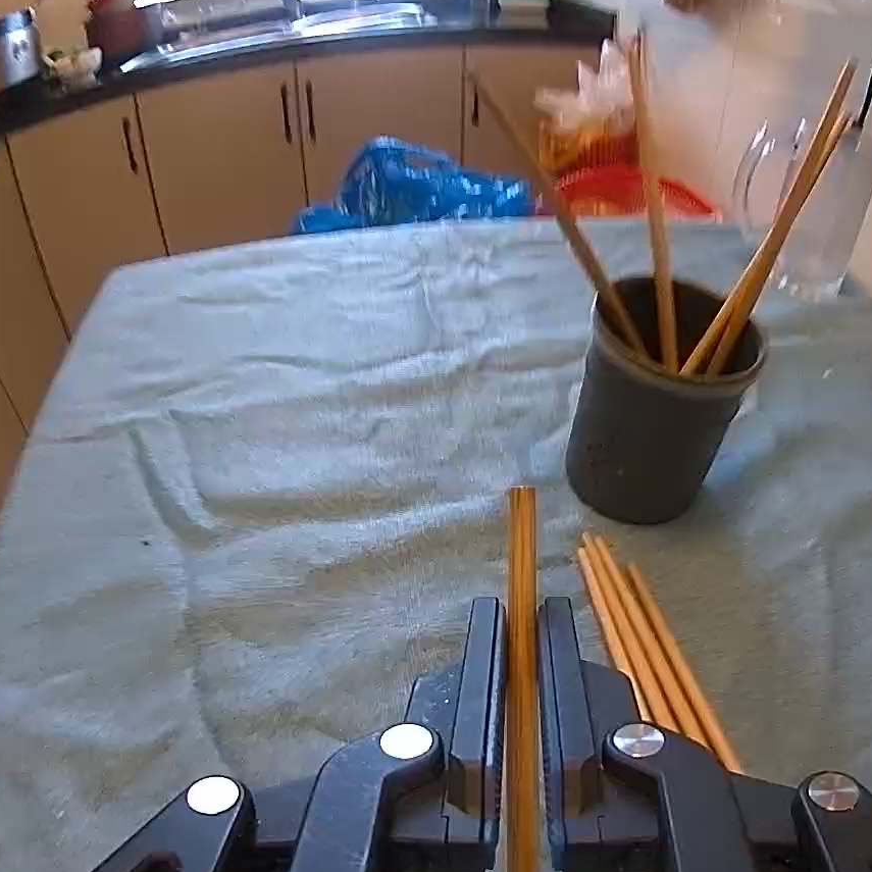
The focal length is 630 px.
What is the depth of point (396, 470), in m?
0.329
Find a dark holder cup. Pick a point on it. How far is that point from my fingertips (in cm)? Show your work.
Where the fingertips would meet: at (521, 618), depth: about 13.1 cm
Dark holder cup: at (643, 440), depth: about 27.6 cm
Forward = object depth - fingertip depth = 27.6 - 13.1 = 14.5 cm
Right of the fingertips: about 5.4 cm
Down from the fingertips: about -4.1 cm
Straight-line distance = sqrt(forward^2 + right^2 + down^2) = sqrt(14.5^2 + 5.4^2 + (-4.1)^2) = 16.0 cm
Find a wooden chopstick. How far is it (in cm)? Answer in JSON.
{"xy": [558, 209], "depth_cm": 24.9}
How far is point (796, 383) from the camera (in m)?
0.413
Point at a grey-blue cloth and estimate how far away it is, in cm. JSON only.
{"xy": [252, 522], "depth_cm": 29.6}
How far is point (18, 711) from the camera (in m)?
0.201
